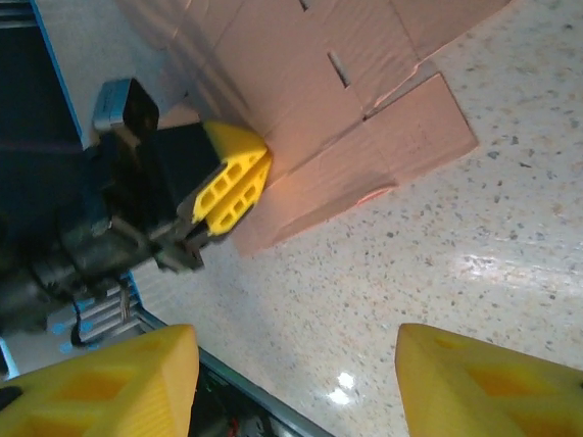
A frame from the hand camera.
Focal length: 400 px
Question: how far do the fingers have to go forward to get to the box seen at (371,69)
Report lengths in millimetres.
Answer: 126

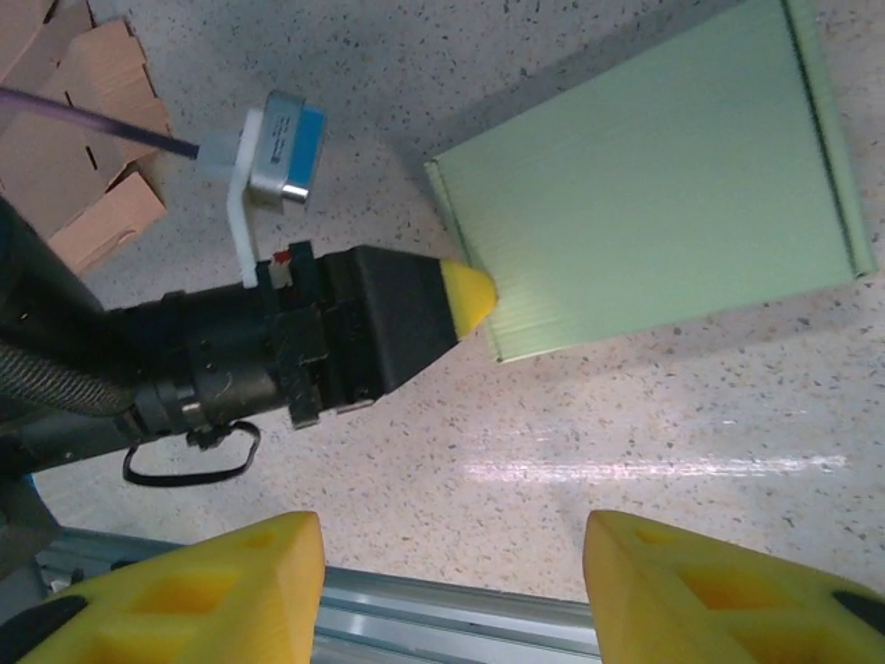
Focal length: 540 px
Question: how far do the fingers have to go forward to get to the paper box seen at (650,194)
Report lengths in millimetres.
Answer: 143

